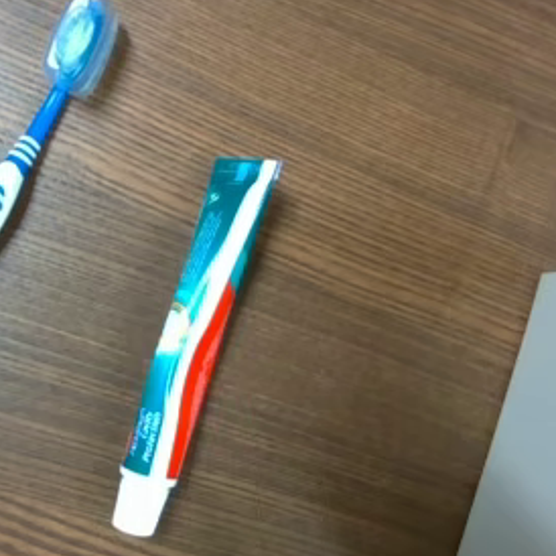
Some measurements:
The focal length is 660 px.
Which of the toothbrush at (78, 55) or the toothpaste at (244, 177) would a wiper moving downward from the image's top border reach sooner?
The toothbrush
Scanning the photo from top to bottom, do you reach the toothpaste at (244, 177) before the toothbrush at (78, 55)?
No
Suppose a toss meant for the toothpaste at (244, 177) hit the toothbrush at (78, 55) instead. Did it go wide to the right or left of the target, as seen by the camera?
Left
